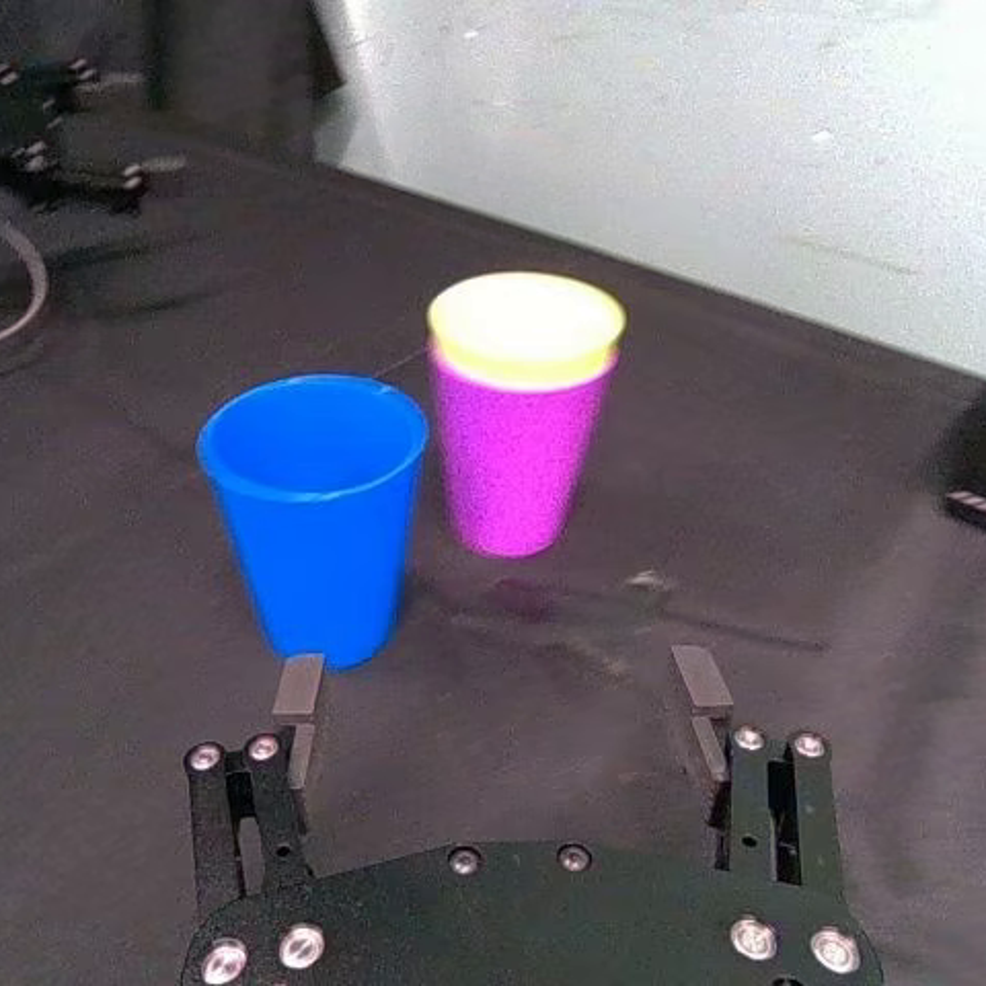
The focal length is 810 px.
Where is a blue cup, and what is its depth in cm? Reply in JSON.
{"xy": [319, 506], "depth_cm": 21.3}
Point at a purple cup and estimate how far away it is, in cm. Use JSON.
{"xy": [516, 463], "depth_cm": 27.9}
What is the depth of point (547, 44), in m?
0.816
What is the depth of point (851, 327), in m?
0.733
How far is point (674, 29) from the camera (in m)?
0.724
